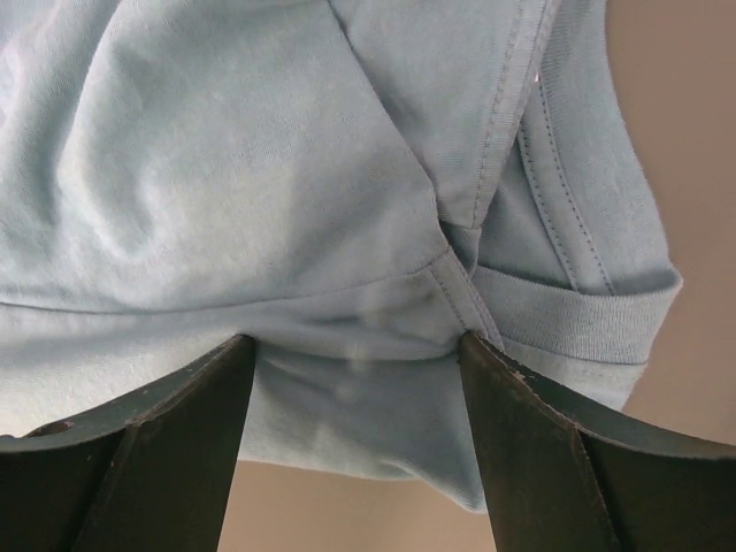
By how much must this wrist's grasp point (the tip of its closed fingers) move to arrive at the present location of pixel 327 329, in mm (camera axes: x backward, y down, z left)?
(-3, -3, 10)

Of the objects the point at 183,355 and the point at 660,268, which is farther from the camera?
the point at 183,355

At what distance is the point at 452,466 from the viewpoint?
0.156 m

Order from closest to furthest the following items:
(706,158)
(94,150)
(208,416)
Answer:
(208,416) < (706,158) < (94,150)

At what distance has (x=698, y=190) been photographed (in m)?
0.126

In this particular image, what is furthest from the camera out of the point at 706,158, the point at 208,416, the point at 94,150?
the point at 94,150

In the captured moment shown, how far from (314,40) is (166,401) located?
4.27 inches

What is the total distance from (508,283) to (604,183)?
40 millimetres

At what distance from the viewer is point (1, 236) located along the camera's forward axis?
0.154m

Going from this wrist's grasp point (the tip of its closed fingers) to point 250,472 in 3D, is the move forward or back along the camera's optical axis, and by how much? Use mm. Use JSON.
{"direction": "forward", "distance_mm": 28}

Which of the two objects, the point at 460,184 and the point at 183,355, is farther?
the point at 183,355

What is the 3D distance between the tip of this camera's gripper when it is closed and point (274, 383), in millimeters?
34

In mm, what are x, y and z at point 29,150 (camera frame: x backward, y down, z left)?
(-149, -43, 113)

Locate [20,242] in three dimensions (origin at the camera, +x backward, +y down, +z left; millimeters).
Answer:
(-156, -13, 122)

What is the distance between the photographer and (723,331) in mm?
135

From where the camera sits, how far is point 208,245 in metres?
0.148

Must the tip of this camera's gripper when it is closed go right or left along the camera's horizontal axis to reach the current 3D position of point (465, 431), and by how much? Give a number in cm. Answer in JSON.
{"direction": "right", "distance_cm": 3.7}

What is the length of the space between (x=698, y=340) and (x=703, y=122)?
6.4 centimetres

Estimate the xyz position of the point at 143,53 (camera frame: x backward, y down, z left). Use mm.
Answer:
(-133, -68, 67)

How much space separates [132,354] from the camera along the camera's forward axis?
0.526 feet

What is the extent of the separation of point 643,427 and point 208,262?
12.8 cm

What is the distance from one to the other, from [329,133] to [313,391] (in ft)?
0.285

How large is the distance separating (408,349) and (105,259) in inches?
4.34

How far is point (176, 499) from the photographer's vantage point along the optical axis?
0.085 meters

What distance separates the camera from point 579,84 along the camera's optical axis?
4.92 inches

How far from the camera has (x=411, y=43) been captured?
0.128 meters

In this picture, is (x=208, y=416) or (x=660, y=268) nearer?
(x=208, y=416)
